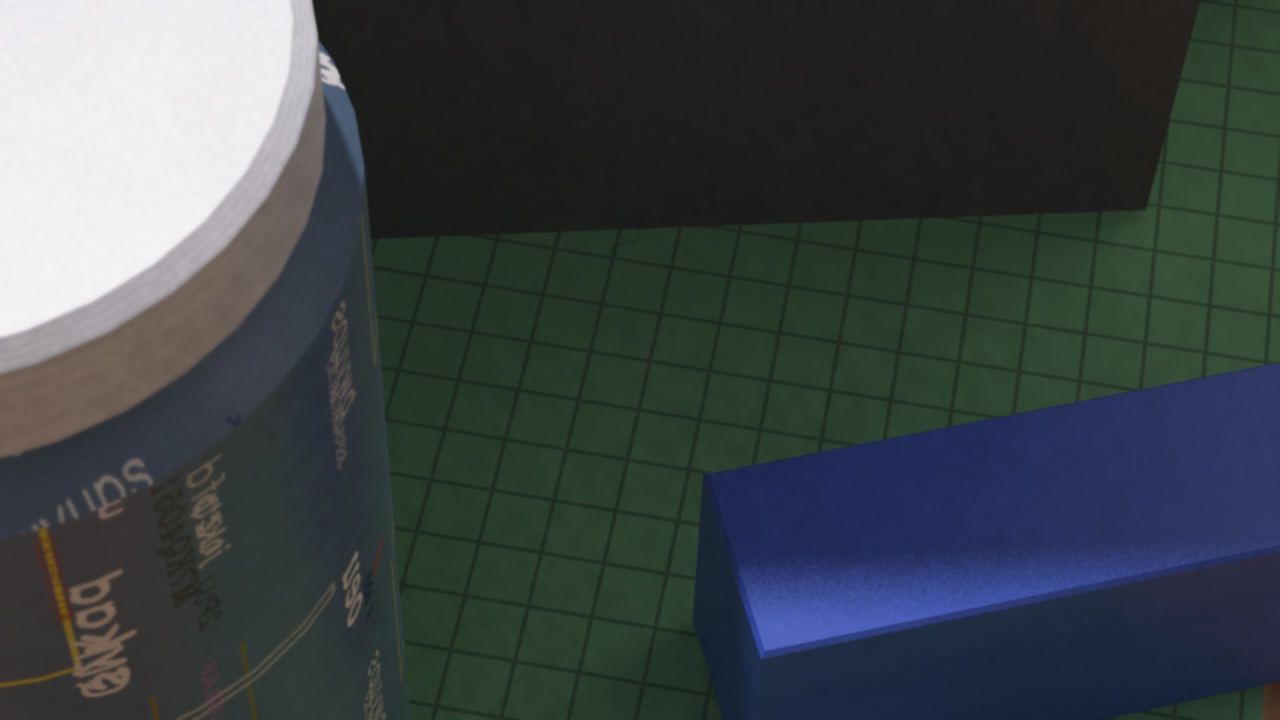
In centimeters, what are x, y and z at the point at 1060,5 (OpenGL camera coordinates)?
(5.6, 4.8, -39.0)

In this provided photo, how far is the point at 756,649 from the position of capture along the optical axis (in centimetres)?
34.2

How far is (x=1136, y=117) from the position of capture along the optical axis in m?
0.409

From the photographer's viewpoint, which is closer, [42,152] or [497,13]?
[42,152]

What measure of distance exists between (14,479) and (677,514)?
16.2 cm

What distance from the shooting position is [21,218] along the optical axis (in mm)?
237

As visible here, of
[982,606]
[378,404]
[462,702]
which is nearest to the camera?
[378,404]

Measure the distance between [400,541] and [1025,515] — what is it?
0.287 feet

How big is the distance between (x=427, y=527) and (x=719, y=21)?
0.078 metres

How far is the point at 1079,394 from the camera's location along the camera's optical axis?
16.01 inches

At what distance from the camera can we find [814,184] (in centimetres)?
41.7

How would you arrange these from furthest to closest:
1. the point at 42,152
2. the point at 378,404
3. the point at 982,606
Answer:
the point at 982,606 → the point at 378,404 → the point at 42,152

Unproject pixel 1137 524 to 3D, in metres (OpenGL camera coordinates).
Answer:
(0.060, -0.020, -0.352)

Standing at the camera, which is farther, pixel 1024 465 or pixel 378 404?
pixel 1024 465

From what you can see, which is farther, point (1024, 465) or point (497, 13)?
point (497, 13)

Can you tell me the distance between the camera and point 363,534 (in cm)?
29.0

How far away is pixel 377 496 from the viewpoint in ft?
0.964

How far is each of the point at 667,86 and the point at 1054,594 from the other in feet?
0.312

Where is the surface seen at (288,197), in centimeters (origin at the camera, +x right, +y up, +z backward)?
(-3.0, 1.4, -24.6)

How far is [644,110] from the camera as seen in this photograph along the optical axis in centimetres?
40.1

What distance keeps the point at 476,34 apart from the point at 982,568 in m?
0.101

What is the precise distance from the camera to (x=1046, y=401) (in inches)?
15.97

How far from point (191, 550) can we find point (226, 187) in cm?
3.6
